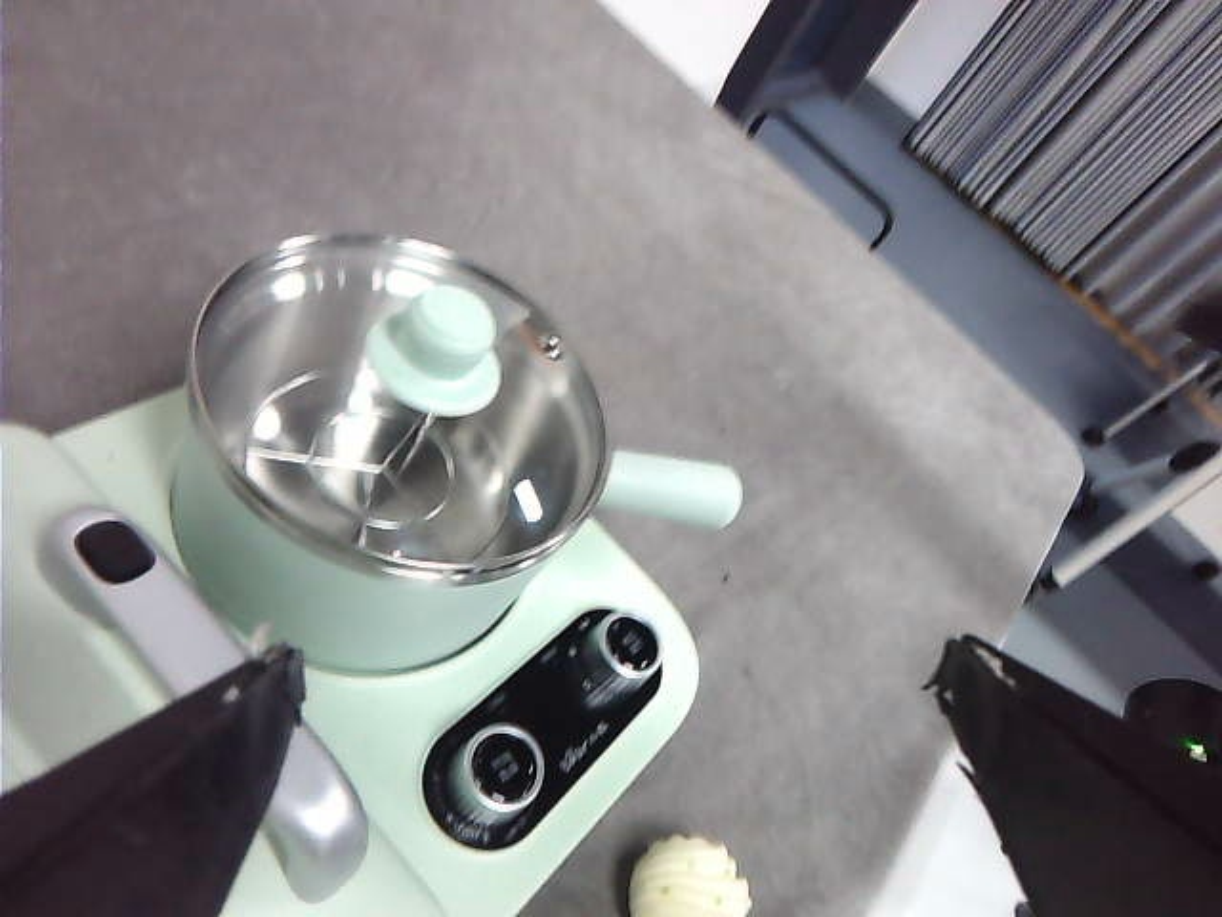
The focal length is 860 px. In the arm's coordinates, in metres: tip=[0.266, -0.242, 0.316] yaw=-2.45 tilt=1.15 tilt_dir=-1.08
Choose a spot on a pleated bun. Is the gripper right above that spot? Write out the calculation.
Pleated bun: at (690, 877)
Spot straight below the gripper: below the picture
Error right in the picture: about 0.144 m
Error up in the picture: about 0.065 m
Picture right, in the arm's axes = (cos(yaw), sin(yaw)) = (cos(-2.45), sin(-2.45)) = (-0.770, -0.638)
Picture up, in the arm's axes = (-sin(yaw), cos(yaw)) = (0.638, -0.770)
Move = error right * picture right + error up * picture up = 0.144 * (-0.770, -0.638) + 0.065 * (0.638, -0.770) = (-0.069, -0.142) m
Target = tip + move = (0.266, -0.242) + (-0.069, -0.142) = (0.197, -0.384) m
Length of the move = sqrt((-0.069)^2 + (-0.142)^2) = 0.158 m
Lined up (within 0.02 m)? 0.158 >= 0.02, so no
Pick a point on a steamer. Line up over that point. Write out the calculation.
Steamer: at (392, 449)
Spot straight below the gripper: below the picture
Error right in the picture: about -0.030 m
Error up in the picture: about 0.183 m
Picture right, in the arm's axes = (cos(yaw), sin(yaw)) = (cos(-2.45), sin(-2.45)) = (-0.770, -0.638)
Picture up, in the arm's axes = (-sin(yaw), cos(yaw)) = (0.638, -0.770)
Move = error right * picture right + error up * picture up = -0.030 * (-0.770, -0.638) + 0.183 * (0.638, -0.770) = (0.140, -0.122) m
Target = tip + move = (0.266, -0.242) + (0.140, -0.122) = (0.406, -0.364) m
Length of the move = sqrt(0.140^2 + (-0.122)^2) = 0.186 m
Lined up before the move (within 0.02 m)? 0.186 >= 0.02, so no
